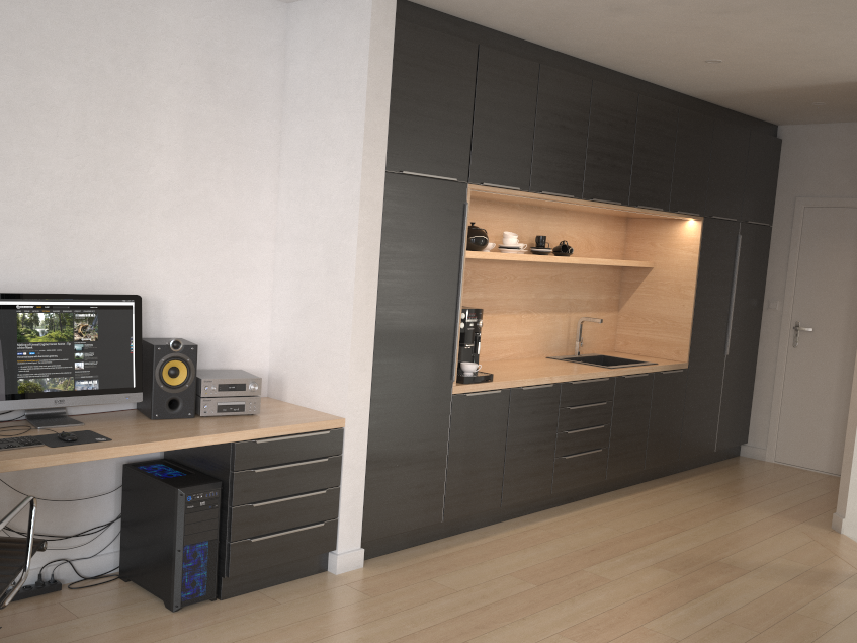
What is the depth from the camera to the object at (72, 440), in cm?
344.6
